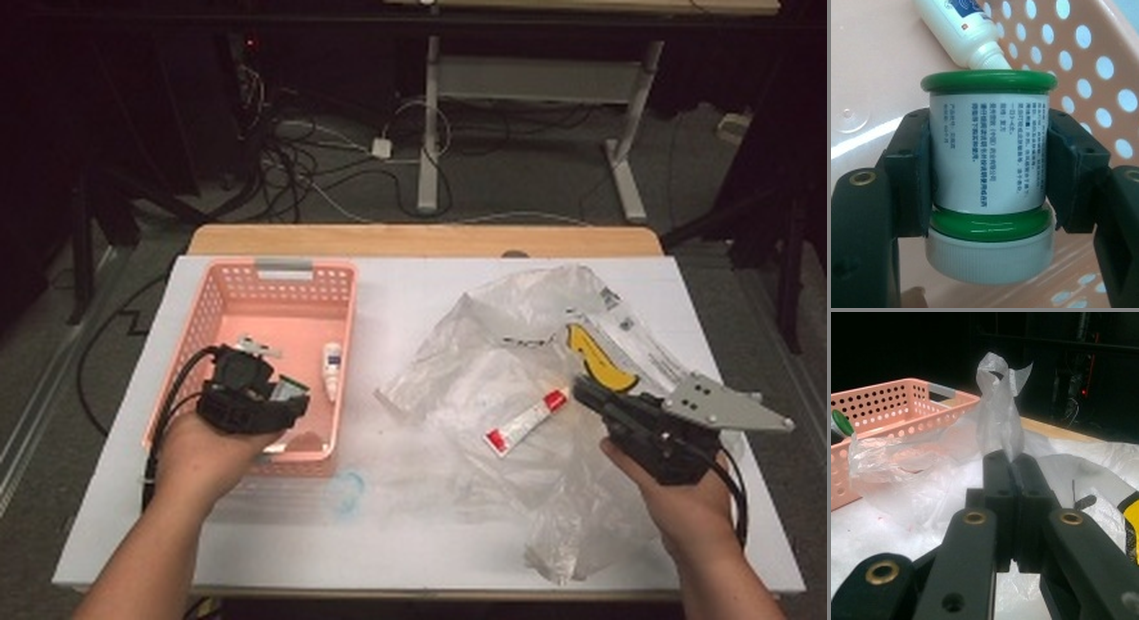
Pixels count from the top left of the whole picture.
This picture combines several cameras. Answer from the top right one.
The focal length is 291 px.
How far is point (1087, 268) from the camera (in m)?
0.139
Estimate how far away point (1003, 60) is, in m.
0.158
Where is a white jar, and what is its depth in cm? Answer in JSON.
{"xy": [989, 162], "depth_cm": 8.6}
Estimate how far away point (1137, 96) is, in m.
0.102
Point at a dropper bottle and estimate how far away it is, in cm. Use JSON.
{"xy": [954, 24], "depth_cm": 15.4}
